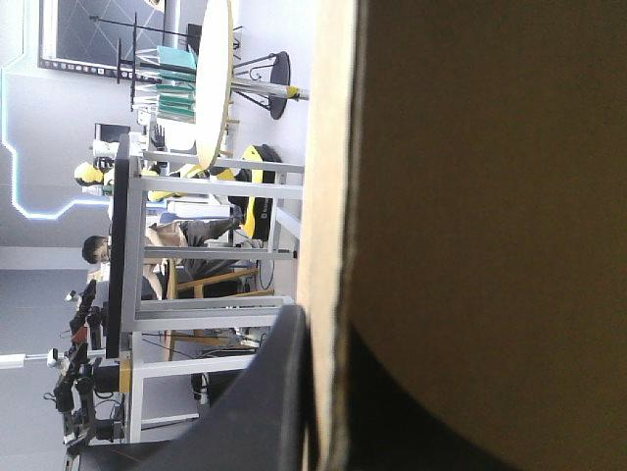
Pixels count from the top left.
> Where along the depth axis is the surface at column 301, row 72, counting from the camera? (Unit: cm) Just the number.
239.6
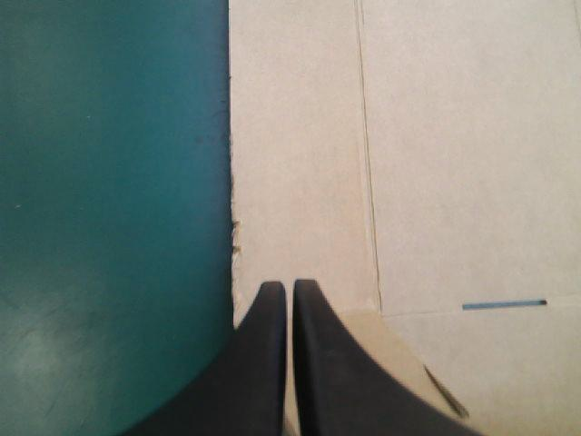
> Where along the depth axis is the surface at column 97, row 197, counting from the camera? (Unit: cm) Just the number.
29.7
